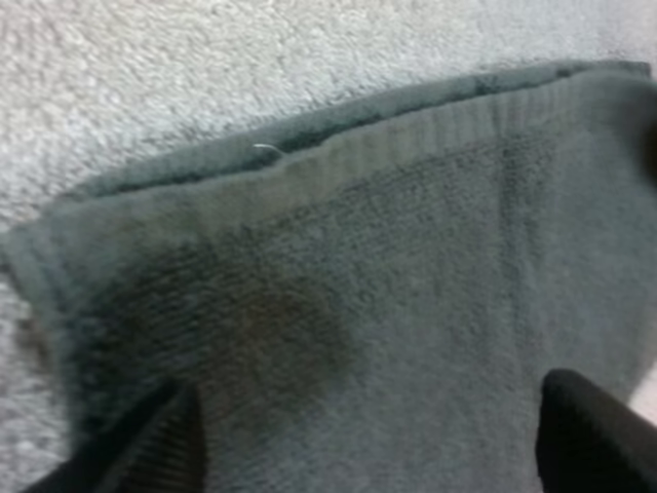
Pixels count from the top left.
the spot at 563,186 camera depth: 10 in
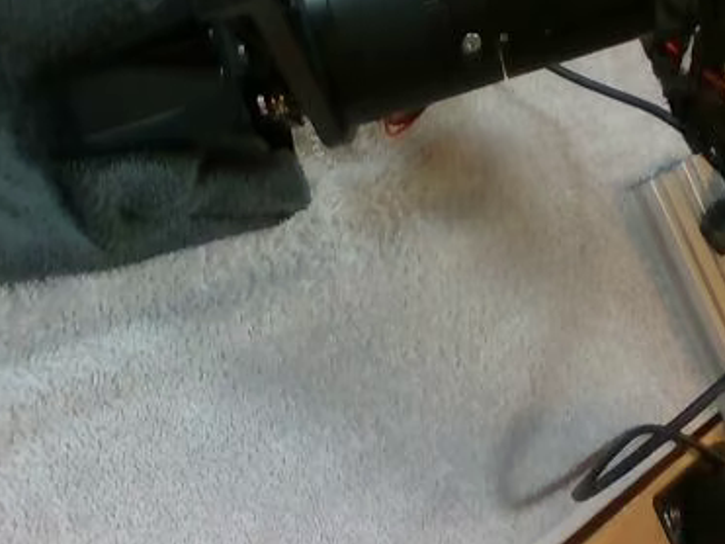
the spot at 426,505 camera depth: 18 in
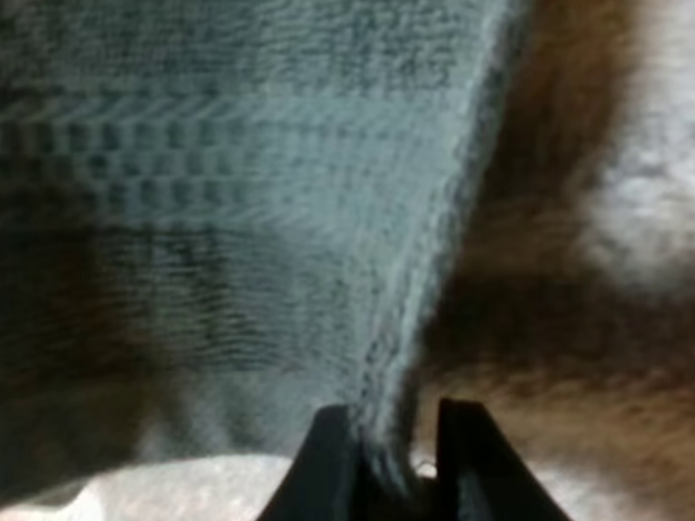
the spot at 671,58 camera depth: 4 in
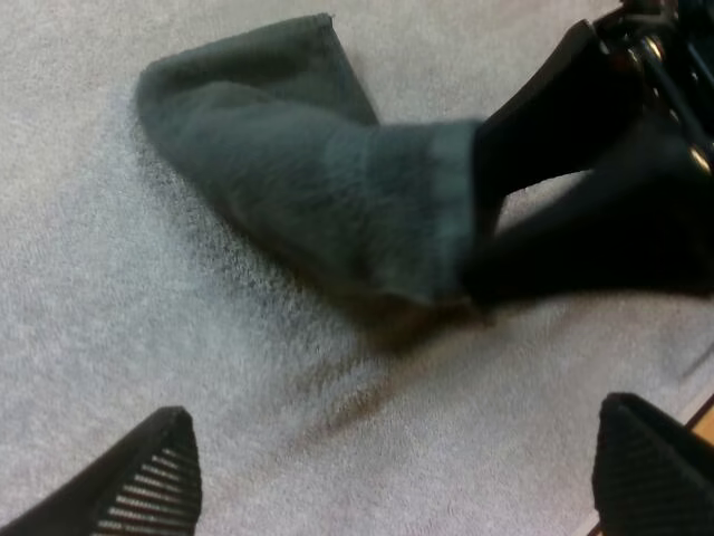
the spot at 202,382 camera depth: 15 in
